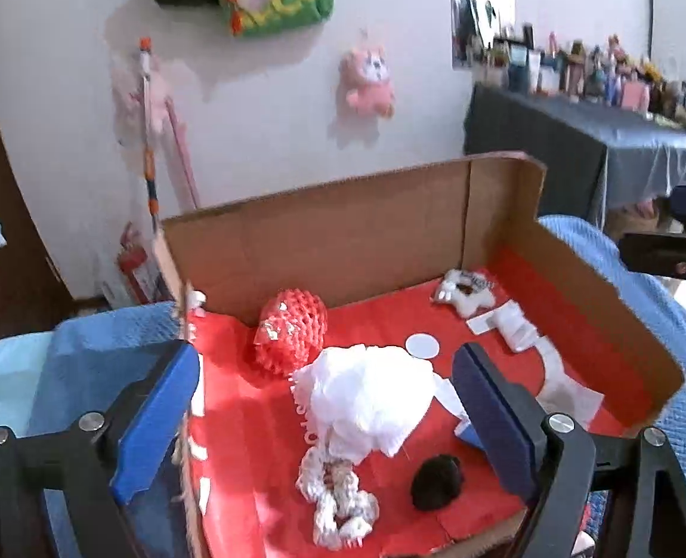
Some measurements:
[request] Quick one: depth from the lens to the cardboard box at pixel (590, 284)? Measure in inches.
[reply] 11.4 inches
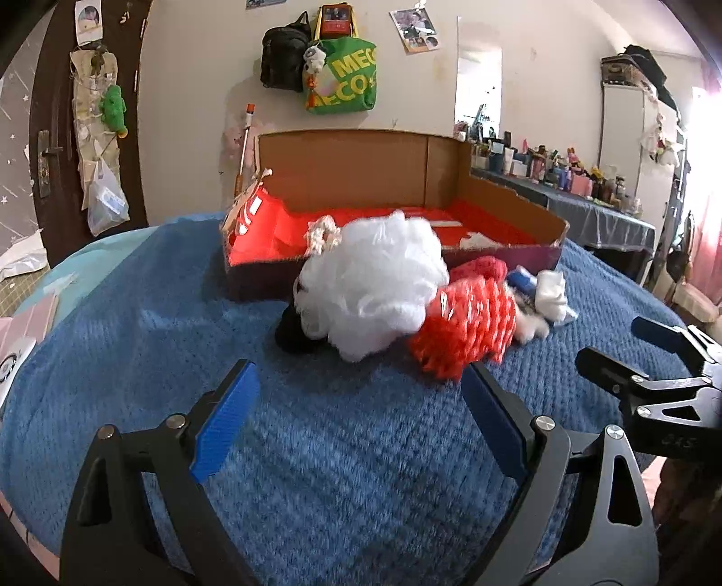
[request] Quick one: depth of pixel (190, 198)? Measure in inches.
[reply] 49.8 inches
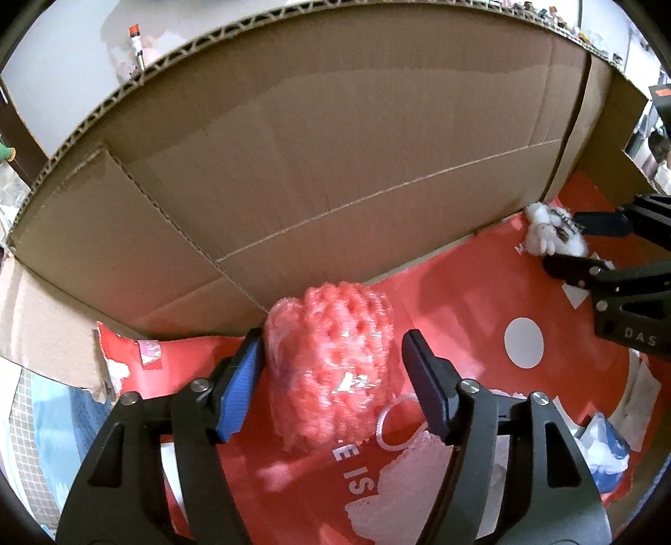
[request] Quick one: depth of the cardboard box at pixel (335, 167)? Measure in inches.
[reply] 3.1 inches
